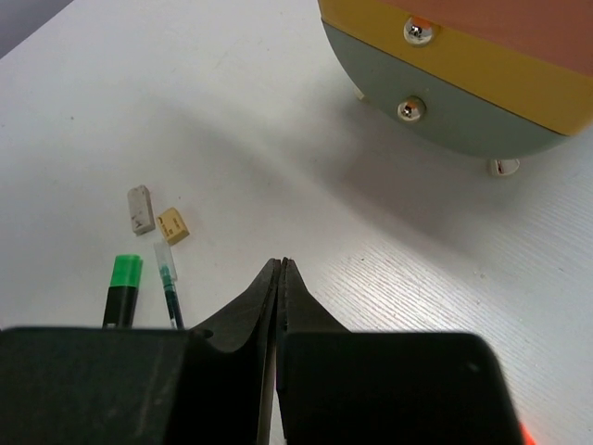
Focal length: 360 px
extra camera distance the point at (320, 58) compared to the point at (70, 281) - 57 millimetres
true distance the point at (70, 281) to the point at (510, 108) - 425 millimetres
the point at (414, 24) z distance from camera - 229 millimetres
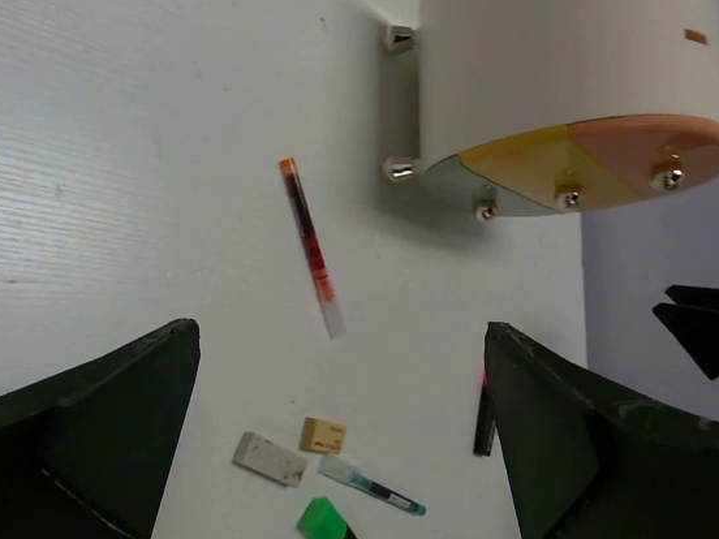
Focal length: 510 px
extra camera distance the point at (645, 323) compared to the point at (69, 210) - 538 millimetres
true distance the point at (321, 175) to the point at (422, 266) - 150 millimetres
the point at (172, 445) z distance from camera - 131 millimetres
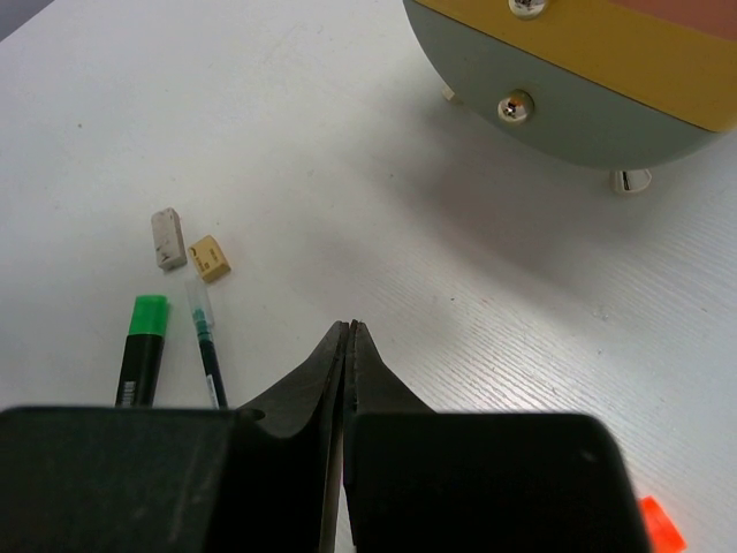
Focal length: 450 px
true distance the point at (703, 242) to the point at (594, 363) - 112 millimetres
the point at (618, 145) z distance from camera - 262 millimetres
